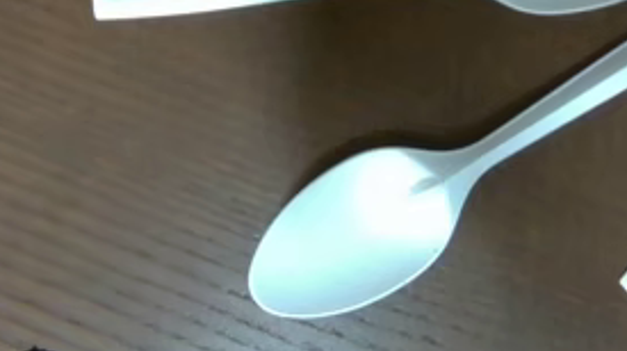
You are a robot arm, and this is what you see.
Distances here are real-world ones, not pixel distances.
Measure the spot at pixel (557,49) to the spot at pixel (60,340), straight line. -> roughly 16.6 centimeters
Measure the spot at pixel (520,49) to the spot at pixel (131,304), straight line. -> roughly 13.4 centimeters
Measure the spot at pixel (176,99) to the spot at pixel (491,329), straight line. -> roughly 11.2 centimeters
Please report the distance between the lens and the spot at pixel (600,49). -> Around 20.1 centimeters.
